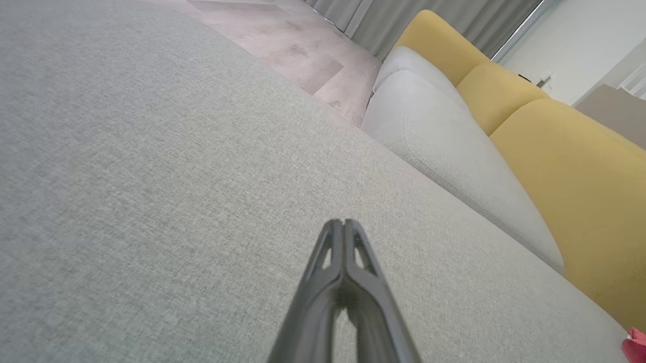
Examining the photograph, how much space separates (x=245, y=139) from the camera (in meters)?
0.251

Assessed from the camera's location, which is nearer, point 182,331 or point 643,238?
point 182,331

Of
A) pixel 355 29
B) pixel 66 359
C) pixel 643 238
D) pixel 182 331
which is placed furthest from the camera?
pixel 355 29

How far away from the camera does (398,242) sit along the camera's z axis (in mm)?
257

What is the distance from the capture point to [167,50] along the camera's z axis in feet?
0.983

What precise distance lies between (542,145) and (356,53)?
7.020ft

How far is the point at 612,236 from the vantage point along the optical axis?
0.692m

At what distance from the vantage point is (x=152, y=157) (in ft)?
0.624

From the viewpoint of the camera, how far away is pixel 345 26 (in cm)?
346.1

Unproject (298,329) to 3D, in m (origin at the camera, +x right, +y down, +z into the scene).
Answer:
(-0.005, 0.031, 0.063)

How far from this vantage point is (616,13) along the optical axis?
69.81 inches

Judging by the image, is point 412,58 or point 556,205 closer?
point 556,205

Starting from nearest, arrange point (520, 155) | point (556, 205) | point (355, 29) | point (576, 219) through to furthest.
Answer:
point (576, 219) → point (556, 205) → point (520, 155) → point (355, 29)

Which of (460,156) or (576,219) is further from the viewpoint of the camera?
(576,219)

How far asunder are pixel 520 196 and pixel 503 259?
23.53 inches

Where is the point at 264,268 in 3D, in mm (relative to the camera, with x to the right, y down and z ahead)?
(-33, 50, 174)

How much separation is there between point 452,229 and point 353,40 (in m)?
3.574

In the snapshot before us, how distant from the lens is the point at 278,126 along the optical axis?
0.967ft

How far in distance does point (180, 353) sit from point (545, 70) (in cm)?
273.9

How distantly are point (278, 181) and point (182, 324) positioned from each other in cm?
12.1

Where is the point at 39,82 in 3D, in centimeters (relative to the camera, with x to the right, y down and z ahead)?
(-16.9, -5.9, 19.0)

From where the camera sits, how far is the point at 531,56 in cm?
247.8

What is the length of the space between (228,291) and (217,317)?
14mm
